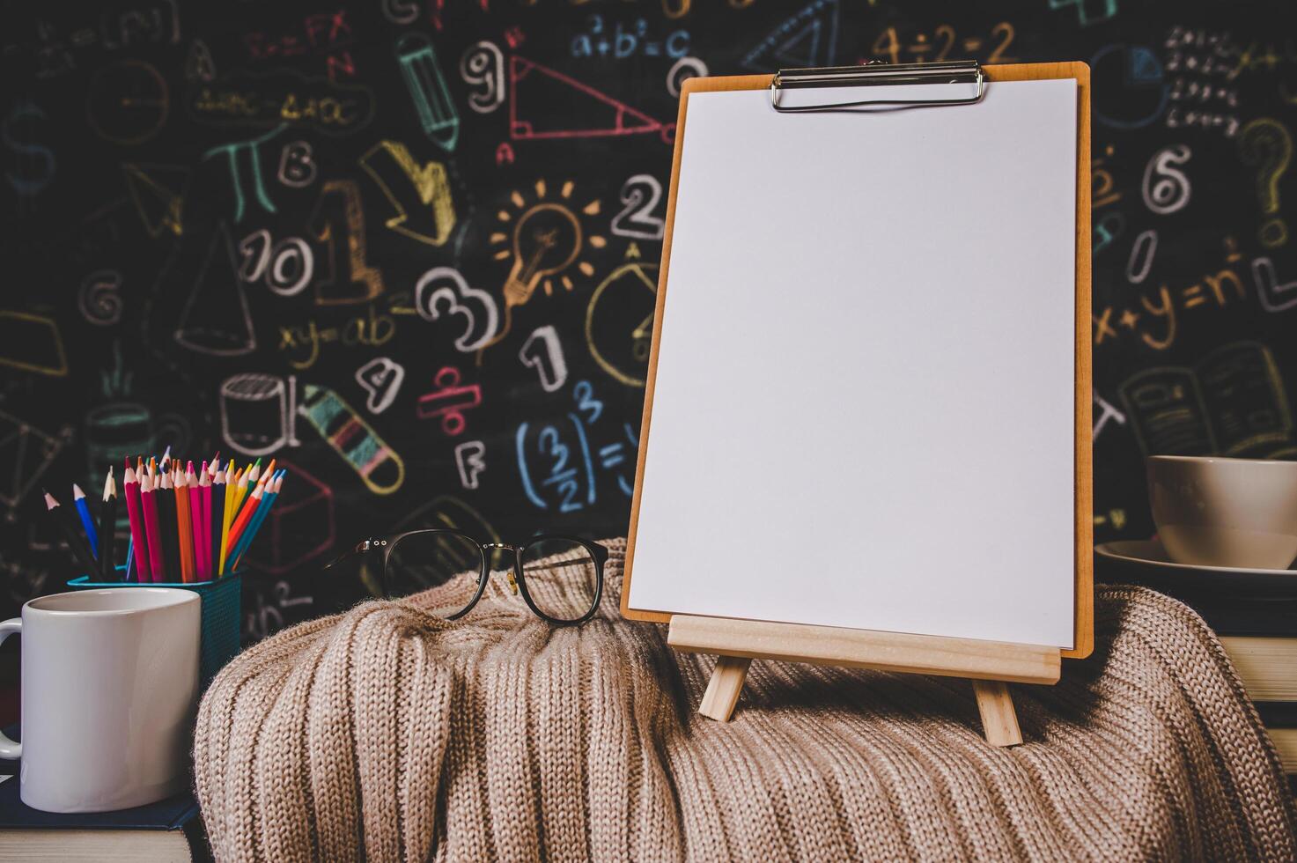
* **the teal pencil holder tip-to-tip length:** 88 millimeters
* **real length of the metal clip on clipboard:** 104 millimeters
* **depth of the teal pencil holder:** 460 millimeters
